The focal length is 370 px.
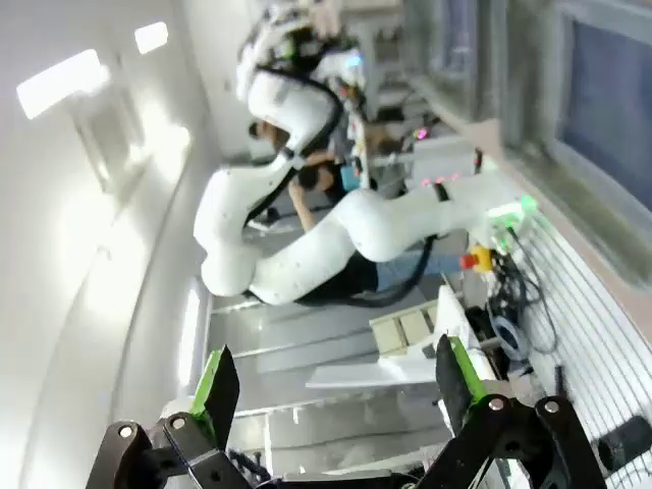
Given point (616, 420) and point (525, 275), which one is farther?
point (525, 275)

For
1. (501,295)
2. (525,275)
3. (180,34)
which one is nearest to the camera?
(525,275)

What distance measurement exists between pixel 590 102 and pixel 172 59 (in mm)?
4993

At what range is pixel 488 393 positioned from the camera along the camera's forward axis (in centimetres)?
9.7

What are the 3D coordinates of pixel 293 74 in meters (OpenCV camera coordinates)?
(-0.056, -0.328, 0.636)

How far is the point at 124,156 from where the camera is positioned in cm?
270.2

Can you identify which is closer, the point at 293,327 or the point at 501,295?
the point at 501,295

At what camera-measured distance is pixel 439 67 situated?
0.660 meters

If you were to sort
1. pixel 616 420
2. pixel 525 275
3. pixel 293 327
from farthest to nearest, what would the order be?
pixel 293 327, pixel 525 275, pixel 616 420

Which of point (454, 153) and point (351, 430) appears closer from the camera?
point (454, 153)

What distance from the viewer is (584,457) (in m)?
0.066

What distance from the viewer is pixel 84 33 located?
2.163m

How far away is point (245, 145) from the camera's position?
19.018 feet

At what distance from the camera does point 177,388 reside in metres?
2.675

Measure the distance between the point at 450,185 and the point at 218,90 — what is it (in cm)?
544.1

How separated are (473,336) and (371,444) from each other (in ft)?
8.532

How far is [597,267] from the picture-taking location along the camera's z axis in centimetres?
36.7

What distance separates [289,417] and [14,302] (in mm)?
2637

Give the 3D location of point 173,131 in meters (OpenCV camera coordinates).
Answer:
(-1.716, -1.375, 3.873)

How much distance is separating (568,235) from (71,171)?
8.312 feet

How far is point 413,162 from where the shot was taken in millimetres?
2576

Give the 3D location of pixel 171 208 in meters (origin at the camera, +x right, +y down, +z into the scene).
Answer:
(-1.510, -0.437, 3.472)

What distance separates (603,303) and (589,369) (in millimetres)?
152
